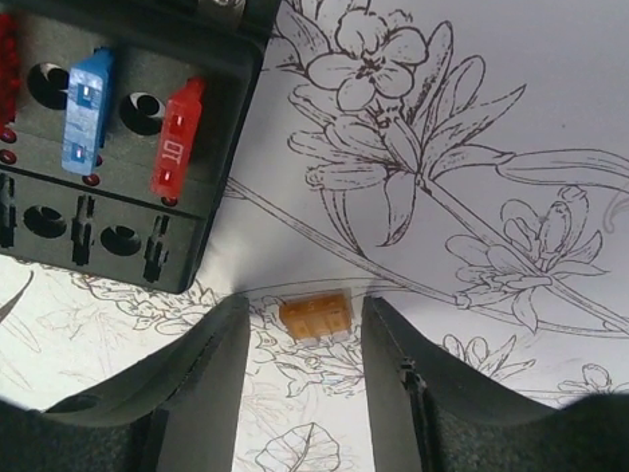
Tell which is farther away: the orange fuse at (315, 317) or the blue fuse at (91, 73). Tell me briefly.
Farther: the orange fuse
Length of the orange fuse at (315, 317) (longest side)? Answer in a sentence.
That's around 0.8 inches.
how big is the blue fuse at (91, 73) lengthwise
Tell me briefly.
Roughly 0.8 inches.
